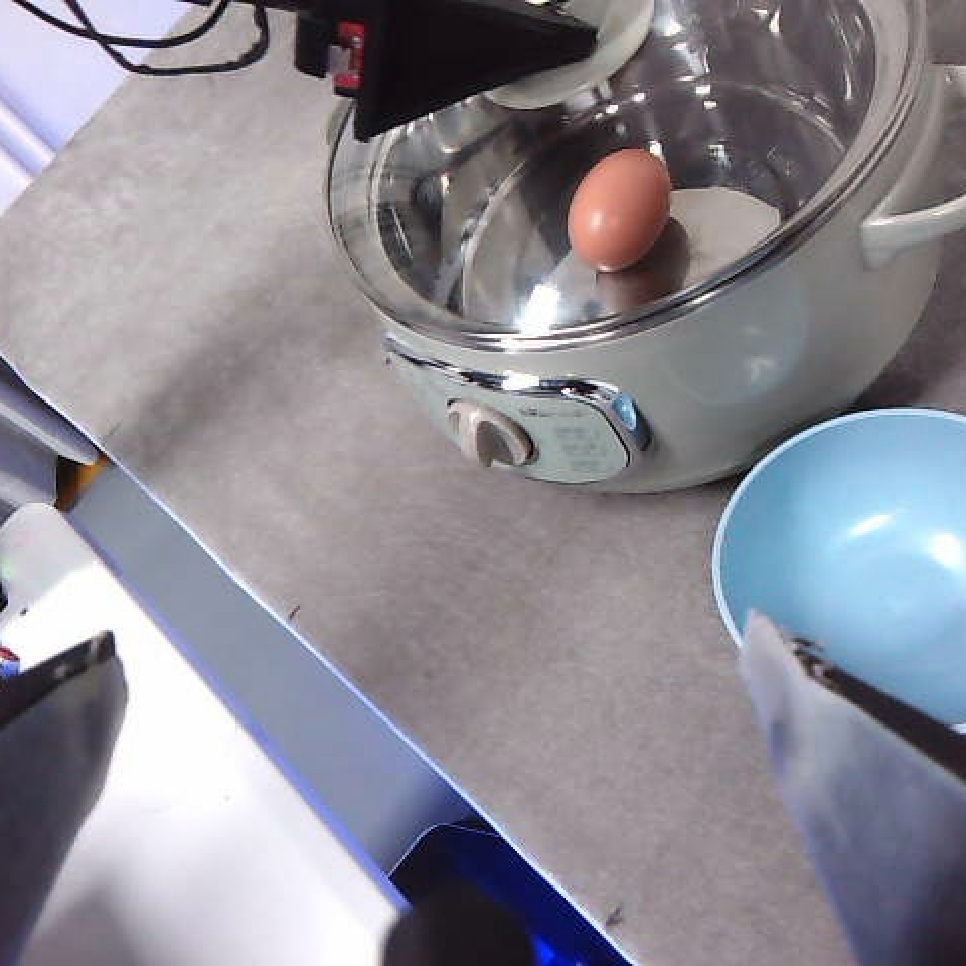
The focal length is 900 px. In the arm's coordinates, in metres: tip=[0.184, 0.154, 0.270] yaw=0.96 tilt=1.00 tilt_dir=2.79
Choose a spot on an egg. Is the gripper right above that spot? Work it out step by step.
Egg: pixel (618, 212)
Spot straight below the gripper: (701, 908)
Gap right in the image ~ 0.018 m, after correcting for the viewing angle (in raw pixels, the point is left of the landing spot)
Gap up in the image ~ 0.264 m
Image right, in the arm's axes = (cos(yaw), sin(yaw)) = (cos(0.96), sin(0.96)) = (0.574, 0.819)
Image up, in the arm's axes = (-sin(yaw), cos(yaw)) = (-0.819, 0.574)
Move = gap right * image right + gap up * image up = 0.018 * (0.574, 0.819) + 0.264 * (-0.819, 0.574) = (-0.206, 0.166) m
New position = tip + move = (0.184, 0.154) + (-0.206, 0.166) = (-0.022, 0.320) m
Length of the move = sqrt((-0.206)**2 + 0.166**2) = 0.265 m
Lined up (within 0.02 m)? 0.265 >= 0.02, so no
